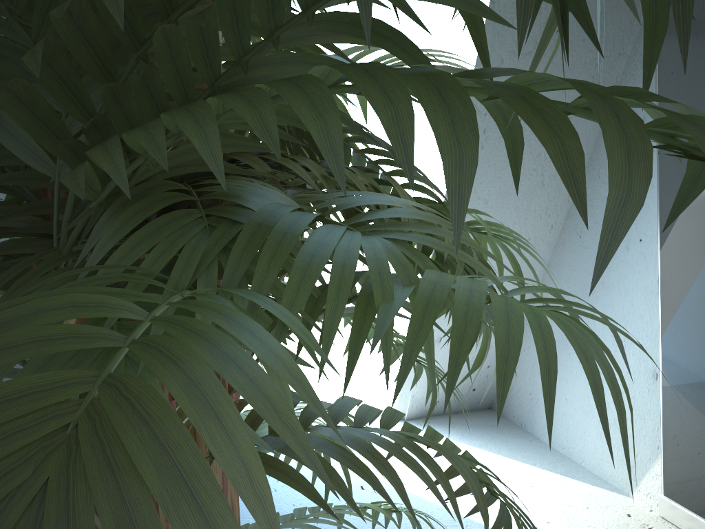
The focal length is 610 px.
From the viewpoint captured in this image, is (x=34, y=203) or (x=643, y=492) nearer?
(x=34, y=203)

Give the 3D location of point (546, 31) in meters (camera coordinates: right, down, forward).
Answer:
(0.08, -0.09, 0.25)

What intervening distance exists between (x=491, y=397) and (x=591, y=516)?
0.92 m

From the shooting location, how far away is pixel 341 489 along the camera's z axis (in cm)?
39

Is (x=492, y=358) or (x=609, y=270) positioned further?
(x=492, y=358)

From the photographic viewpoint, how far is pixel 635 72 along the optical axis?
5.31 ft

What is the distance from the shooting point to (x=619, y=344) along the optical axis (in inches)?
13.6

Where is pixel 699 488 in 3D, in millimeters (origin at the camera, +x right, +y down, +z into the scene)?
(850, 548, 1494)

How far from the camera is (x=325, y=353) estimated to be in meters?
0.26

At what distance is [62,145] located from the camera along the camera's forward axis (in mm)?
276

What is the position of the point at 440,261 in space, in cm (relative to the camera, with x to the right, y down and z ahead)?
(9, 0, 61)

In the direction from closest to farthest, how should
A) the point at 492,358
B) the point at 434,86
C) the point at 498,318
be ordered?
the point at 434,86
the point at 498,318
the point at 492,358

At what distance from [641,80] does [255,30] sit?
155 cm

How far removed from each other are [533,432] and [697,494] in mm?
797

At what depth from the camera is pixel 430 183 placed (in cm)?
58

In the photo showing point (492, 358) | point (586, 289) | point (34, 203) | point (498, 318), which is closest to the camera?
point (498, 318)

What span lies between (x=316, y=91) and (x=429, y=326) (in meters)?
0.11

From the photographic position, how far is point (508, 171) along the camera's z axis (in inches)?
71.1

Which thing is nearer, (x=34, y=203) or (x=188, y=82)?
(x=188, y=82)

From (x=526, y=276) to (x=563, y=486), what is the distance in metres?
0.69

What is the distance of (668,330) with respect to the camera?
1.56 m

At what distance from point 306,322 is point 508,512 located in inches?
13.9

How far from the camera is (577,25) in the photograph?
61.0 inches
